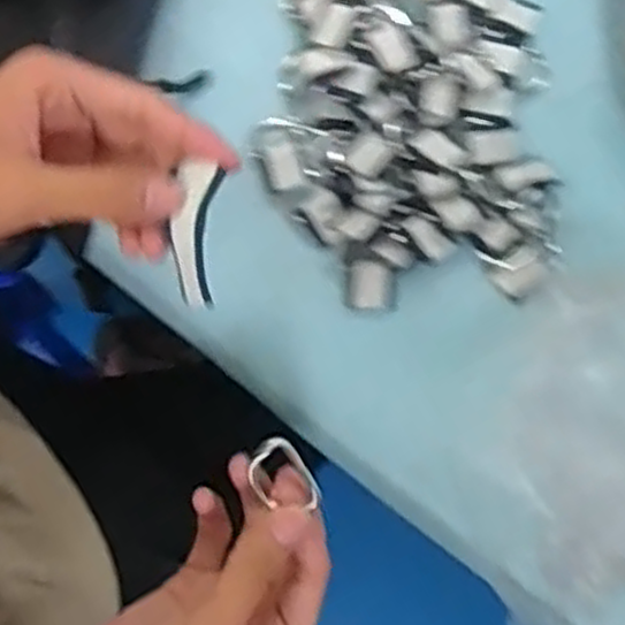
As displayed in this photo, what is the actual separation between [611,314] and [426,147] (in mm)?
136

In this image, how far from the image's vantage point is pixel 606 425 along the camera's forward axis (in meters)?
0.419

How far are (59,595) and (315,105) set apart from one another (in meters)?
0.344

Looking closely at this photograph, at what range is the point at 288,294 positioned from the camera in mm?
499

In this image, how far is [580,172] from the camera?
1.737 ft

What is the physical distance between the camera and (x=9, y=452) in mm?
573

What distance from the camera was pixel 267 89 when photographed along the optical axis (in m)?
0.514

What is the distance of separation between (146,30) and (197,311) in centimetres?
16.8

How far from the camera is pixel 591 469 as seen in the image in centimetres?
41.5

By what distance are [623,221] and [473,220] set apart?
9.7cm

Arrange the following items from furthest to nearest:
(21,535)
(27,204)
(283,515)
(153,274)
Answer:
(21,535) → (153,274) → (283,515) → (27,204)

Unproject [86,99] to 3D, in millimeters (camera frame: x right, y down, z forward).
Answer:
(-93, -87, 347)

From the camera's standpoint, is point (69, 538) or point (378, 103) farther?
point (69, 538)

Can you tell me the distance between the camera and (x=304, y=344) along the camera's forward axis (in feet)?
1.628

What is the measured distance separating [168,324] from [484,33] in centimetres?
25.5

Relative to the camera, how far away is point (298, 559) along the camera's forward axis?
1.315ft

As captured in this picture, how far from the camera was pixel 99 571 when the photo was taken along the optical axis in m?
0.574

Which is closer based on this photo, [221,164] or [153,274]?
[221,164]

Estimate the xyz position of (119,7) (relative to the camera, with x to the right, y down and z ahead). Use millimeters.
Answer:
(-115, -181, 498)

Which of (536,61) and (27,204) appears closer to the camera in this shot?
(27,204)

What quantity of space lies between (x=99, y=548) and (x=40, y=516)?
0.044m

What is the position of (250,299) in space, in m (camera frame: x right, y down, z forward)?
(-0.036, -0.008, 0.498)

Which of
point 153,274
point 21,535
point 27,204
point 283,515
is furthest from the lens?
point 21,535
